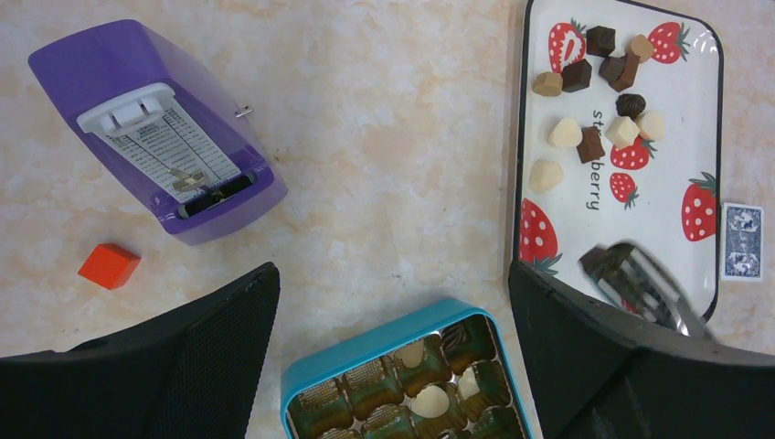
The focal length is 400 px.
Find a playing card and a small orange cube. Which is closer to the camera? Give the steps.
Playing card: at (741, 262), depth ≈ 45.2 cm
Small orange cube: at (111, 262), depth ≈ 28.3 cm
Compare the depths: 28.3 < 45.2
Answer: small orange cube
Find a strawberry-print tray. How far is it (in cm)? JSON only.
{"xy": [639, 197], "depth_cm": 43.7}
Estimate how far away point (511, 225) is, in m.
0.40
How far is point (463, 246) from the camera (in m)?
0.38
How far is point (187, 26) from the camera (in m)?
0.33
